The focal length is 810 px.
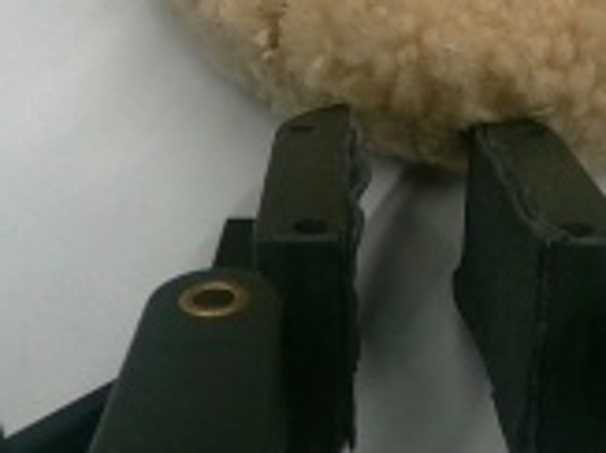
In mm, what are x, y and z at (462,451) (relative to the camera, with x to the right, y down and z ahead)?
(20, 28, 100)

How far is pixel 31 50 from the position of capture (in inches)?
5.25

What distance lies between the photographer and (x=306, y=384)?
0.077 m

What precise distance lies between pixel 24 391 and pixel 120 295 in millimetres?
17

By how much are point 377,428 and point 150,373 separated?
0.047m

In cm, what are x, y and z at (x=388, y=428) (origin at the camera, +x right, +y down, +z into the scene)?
(1.1, 2.6, 10.2)

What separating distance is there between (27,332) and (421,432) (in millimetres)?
55

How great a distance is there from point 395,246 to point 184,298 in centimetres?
4.5

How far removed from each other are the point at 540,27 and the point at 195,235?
55 mm

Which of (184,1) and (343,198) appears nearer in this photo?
(343,198)

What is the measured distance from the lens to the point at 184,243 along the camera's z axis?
0.381 ft

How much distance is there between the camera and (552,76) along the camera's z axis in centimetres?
9.4

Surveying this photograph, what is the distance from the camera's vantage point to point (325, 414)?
77 millimetres

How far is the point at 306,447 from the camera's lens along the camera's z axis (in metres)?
0.078

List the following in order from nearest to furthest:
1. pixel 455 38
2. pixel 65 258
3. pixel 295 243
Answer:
1. pixel 295 243
2. pixel 455 38
3. pixel 65 258

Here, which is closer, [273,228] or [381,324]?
[273,228]

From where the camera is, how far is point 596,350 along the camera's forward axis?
0.074 m

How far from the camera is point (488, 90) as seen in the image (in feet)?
0.313

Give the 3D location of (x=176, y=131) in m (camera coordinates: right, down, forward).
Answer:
(-0.019, -0.014, 0.124)

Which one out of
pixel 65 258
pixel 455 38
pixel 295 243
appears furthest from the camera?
pixel 65 258

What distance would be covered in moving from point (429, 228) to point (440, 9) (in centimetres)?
2.9

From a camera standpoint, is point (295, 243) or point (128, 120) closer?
point (295, 243)

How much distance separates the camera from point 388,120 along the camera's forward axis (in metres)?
0.101
